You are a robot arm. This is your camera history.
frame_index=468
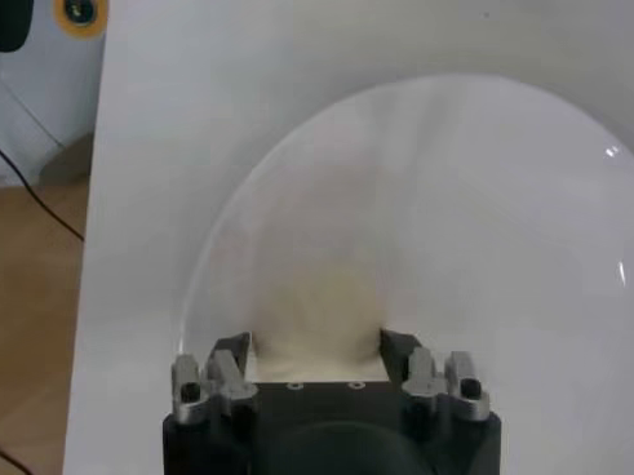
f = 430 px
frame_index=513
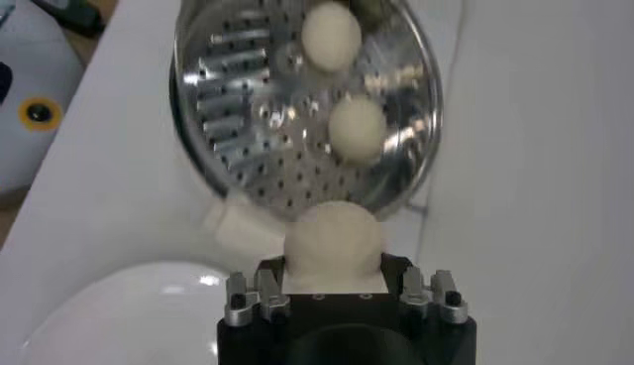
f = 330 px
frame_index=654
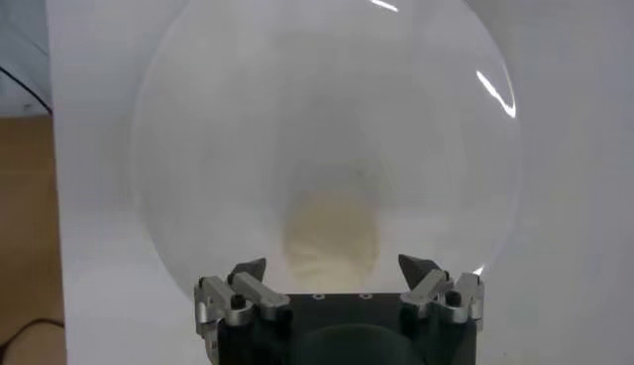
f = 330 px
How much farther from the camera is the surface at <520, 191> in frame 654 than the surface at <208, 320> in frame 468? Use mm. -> 101 millimetres
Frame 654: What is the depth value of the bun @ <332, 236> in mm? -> About 276 millimetres
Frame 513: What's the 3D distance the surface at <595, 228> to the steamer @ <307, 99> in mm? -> About 395 millimetres
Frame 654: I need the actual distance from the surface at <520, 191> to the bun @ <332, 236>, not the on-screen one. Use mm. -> About 196 millimetres
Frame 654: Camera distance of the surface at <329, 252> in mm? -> About 276 millimetres
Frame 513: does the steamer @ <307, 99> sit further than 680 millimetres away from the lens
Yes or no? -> No
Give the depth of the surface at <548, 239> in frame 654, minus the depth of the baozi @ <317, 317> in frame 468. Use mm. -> 94 millimetres
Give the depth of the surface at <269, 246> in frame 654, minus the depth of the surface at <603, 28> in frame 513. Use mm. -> -211 millimetres
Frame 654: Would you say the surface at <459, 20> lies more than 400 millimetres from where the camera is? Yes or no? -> No
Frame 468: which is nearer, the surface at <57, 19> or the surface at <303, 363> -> The surface at <303, 363>
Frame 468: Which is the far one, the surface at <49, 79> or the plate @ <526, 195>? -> The surface at <49, 79>
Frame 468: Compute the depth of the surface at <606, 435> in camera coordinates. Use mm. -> About 279 millimetres
